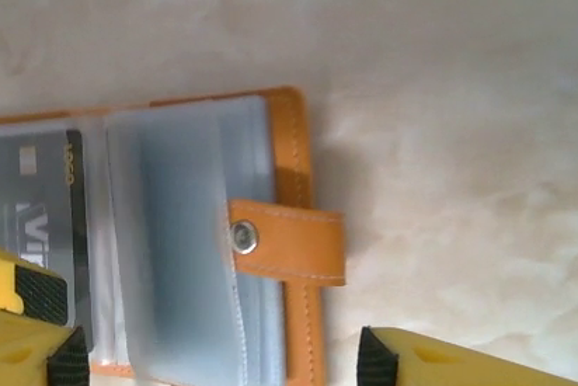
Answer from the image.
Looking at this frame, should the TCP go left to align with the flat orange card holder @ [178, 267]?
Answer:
Yes
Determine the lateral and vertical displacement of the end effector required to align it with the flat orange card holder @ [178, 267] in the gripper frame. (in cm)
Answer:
1 cm to the left; 5 cm down
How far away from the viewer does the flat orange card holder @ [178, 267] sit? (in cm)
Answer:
19 cm
